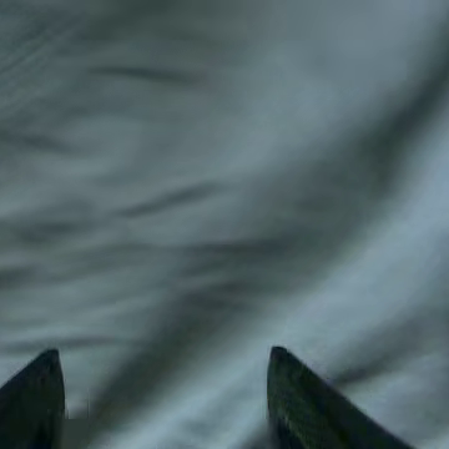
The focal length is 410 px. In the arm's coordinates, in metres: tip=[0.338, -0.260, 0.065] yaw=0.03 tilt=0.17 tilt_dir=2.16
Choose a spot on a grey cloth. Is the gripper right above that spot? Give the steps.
Grey cloth: at (157, 186)
Where the gripper would land: (184, 253)
Offset right in the image ≈ -0.010 m
Offset up in the image ≈ 0.027 m
Image right, in the arm's axes = (cos(yaw), sin(yaw)) = (cos(0.03), sin(0.03)) = (1.000, 0.030)
Image up, in the arm's axes = (-sin(yaw), cos(yaw)) = (-0.030, 1.000)
Move = offset right × image right + offset up × image up = -0.010 × (1.000, 0.030) + 0.027 × (-0.030, 1.000) = (-0.011, 0.027) m
New position = tip + move = (0.338, -0.260) + (-0.011, 0.027) = (0.327, -0.233) m
Distance to move = √((-0.011)² + 0.027²) = 0.029 m
Lined up (within 0.02 m)? 0.029 ≥ 0.02, so no
